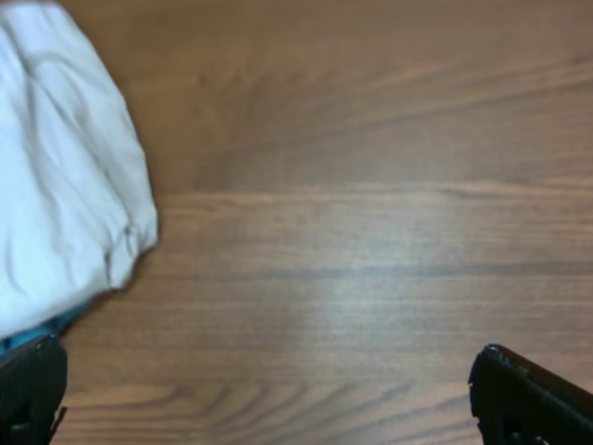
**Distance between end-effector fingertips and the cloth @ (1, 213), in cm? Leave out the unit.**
27.4

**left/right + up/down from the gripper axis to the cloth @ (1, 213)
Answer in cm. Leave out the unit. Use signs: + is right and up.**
[-18.6, -6.0]

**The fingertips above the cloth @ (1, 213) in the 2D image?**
no

